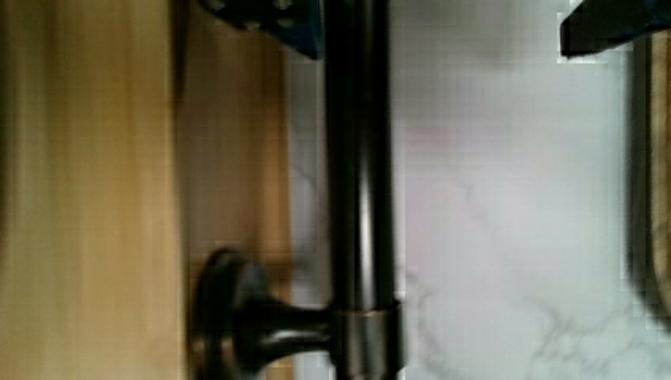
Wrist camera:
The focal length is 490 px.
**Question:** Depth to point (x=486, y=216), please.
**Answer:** 23.1 centimeters.

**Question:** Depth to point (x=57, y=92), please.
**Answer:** 11.3 centimeters.

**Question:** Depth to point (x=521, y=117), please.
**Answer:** 22.8 centimeters.

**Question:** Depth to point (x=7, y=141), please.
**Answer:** 11.4 centimeters.

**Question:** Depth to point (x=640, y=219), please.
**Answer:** 21.9 centimeters.

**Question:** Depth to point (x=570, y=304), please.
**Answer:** 22.8 centimeters.

